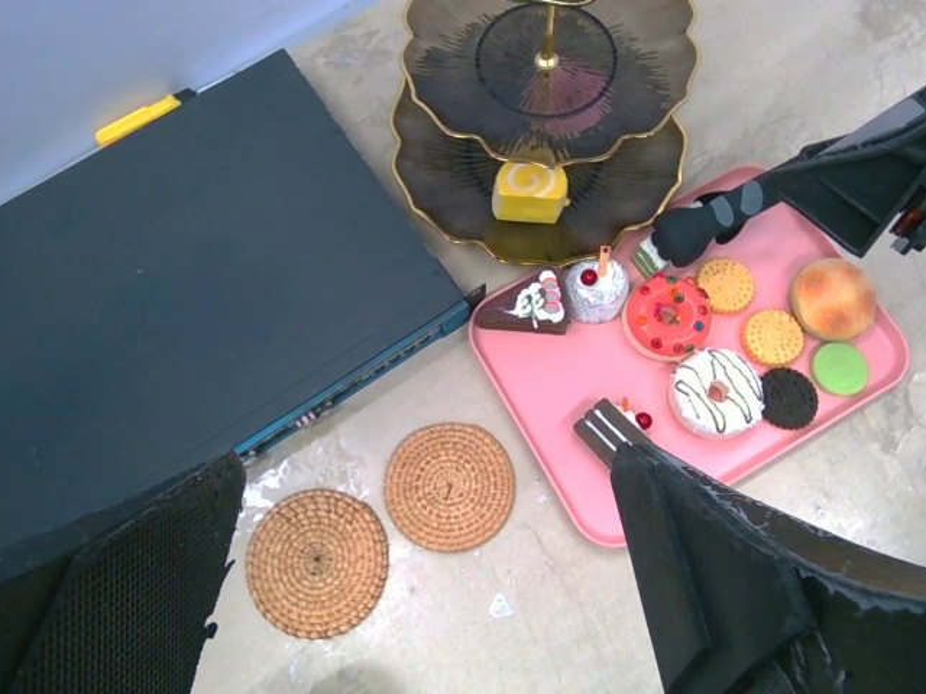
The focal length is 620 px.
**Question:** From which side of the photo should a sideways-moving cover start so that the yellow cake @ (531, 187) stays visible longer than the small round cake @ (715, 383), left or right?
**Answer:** Right.

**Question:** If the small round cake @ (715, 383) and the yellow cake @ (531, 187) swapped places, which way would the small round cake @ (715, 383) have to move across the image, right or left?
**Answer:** Left.

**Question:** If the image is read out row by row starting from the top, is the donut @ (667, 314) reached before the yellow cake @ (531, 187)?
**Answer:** No.

